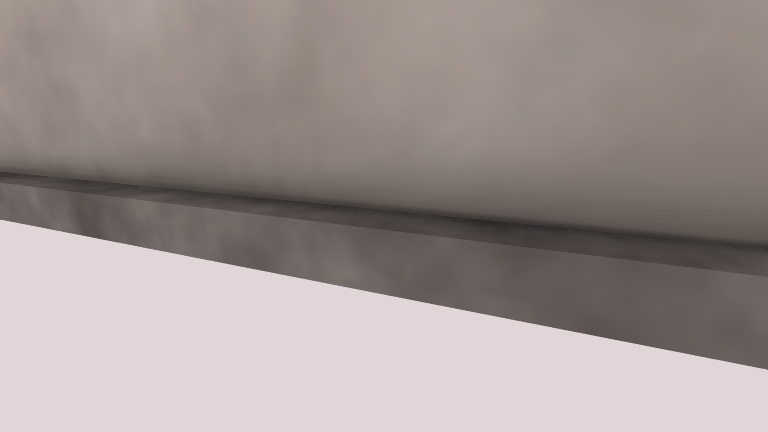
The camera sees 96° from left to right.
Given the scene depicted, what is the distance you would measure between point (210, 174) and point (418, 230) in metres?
0.24

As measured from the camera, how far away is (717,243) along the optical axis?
214mm

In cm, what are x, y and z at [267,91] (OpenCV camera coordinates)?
(-10.3, -11.0, 30.9)

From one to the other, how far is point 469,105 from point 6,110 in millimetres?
617

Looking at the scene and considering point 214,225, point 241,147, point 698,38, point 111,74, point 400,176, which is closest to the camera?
point 698,38

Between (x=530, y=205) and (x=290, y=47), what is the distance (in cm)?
22.9

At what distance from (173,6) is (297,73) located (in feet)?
0.48

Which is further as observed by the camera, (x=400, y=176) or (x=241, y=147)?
(x=241, y=147)

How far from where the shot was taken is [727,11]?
0.19m

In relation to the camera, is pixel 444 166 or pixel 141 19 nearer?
pixel 444 166

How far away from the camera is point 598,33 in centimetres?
21.0

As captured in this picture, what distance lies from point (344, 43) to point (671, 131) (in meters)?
0.23

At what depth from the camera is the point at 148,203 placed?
33.2 centimetres

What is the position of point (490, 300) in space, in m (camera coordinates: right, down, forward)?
(0.069, 0.055, 0.227)

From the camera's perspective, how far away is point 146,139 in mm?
383

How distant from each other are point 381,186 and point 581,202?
5.78 inches

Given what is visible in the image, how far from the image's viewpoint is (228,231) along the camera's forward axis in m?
0.30

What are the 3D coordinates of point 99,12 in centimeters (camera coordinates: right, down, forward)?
(-29.4, -21.1, 36.2)

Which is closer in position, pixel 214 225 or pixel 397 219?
pixel 397 219

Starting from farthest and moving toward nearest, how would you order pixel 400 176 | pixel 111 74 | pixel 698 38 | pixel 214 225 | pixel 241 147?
pixel 111 74
pixel 241 147
pixel 214 225
pixel 400 176
pixel 698 38

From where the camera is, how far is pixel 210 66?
1.068 feet

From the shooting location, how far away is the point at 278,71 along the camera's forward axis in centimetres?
30.0

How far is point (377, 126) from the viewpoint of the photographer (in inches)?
10.96
